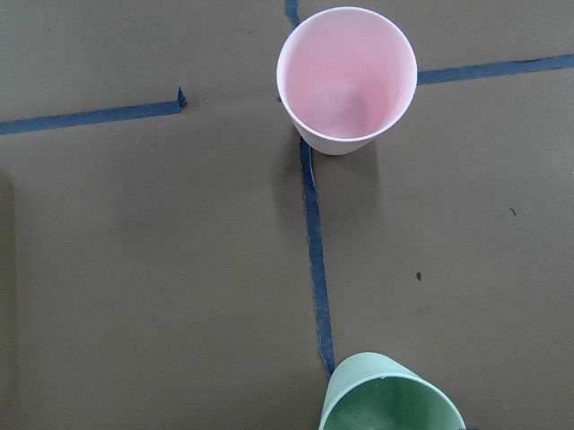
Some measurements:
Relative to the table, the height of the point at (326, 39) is 62 mm.
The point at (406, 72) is 75 mm above the table.
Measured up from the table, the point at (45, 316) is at 0 mm.
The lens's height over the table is 305 mm.
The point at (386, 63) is 57 mm above the table.
